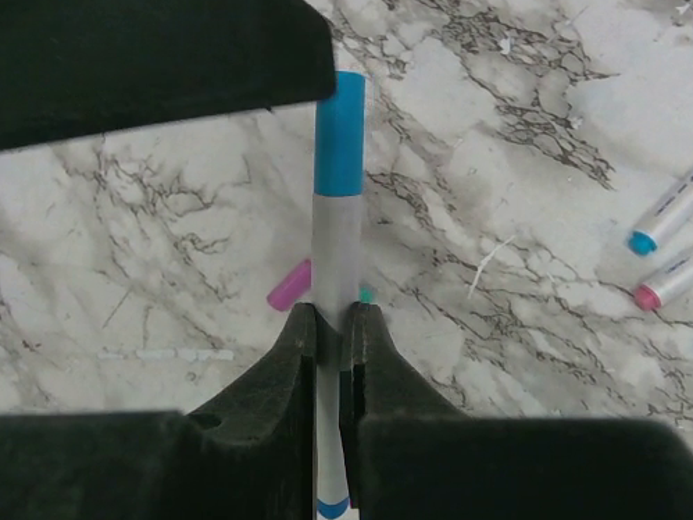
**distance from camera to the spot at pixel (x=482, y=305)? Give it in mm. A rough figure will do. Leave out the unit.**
275

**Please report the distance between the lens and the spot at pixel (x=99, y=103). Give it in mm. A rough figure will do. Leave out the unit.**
80

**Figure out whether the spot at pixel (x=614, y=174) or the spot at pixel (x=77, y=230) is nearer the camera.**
spot at pixel (x=614, y=174)

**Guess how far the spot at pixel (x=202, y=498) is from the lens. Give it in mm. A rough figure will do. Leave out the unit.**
38

